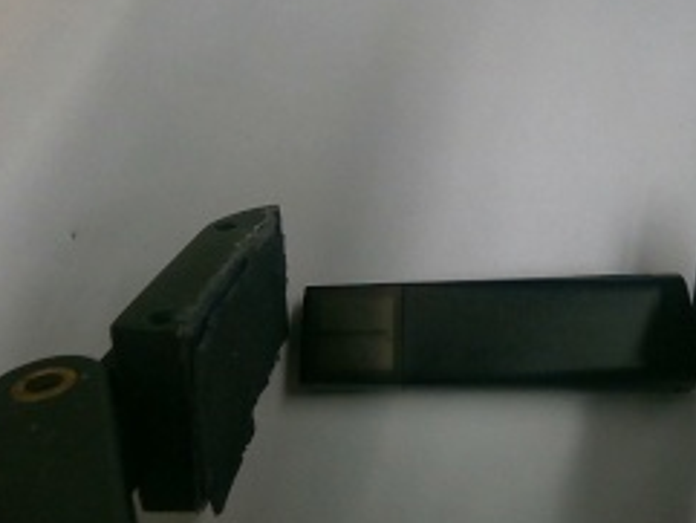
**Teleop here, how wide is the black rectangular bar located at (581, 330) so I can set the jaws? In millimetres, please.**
15

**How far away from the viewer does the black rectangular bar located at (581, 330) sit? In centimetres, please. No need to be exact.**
10

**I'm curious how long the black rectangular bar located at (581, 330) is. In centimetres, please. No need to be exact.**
6

